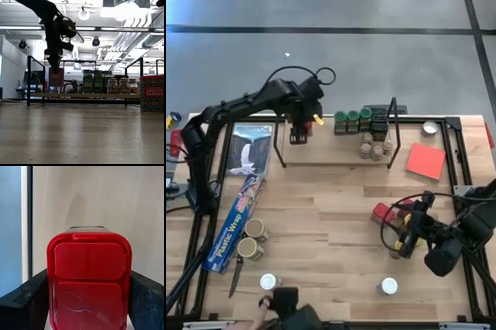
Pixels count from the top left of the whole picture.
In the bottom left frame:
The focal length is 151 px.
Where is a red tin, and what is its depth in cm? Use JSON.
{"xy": [89, 278], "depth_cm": 7.9}
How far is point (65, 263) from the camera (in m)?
0.079
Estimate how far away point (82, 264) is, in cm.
7.8
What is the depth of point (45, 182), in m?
0.185
